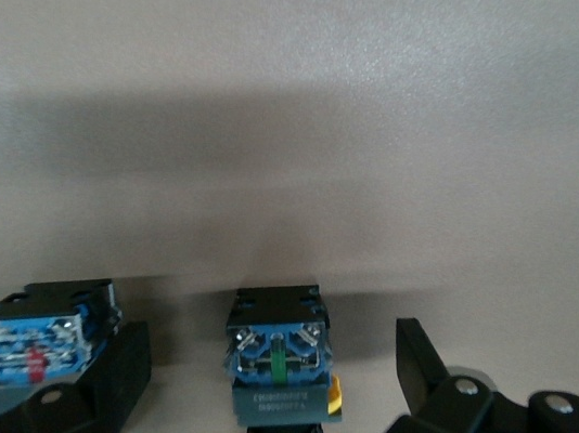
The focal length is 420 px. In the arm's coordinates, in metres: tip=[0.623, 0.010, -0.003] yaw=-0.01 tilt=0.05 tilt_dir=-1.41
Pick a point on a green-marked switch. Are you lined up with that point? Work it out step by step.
Green-marked switch: at (277, 357)
Going straight down, the gripper lands at: (273, 327)
Gap right in the picture: about 0.002 m
Gap up in the picture: about 0.001 m
Picture right, in the arm's axes = (cos(yaw), sin(yaw)) = (cos(-0.01), sin(-0.01)) = (1.000, -0.010)
Picture up, in the arm's axes = (-sin(yaw), cos(yaw)) = (0.010, 1.000)
Move = gap right * picture right + gap up * picture up = 0.002 * (1.000, -0.010) + 0.001 * (0.010, 1.000) = (0.002, 0.001) m
New position = tip + move = (0.623, 0.010) + (0.002, 0.001) = (0.625, 0.011) m
Distance to move = sqrt(0.002^2 + 0.001^2) = 0.002 m
Lined up (within 0.02 m)? 0.002 < 0.02, so yes
